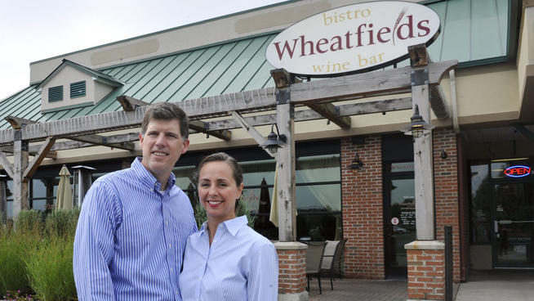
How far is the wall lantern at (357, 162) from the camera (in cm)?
1122.7
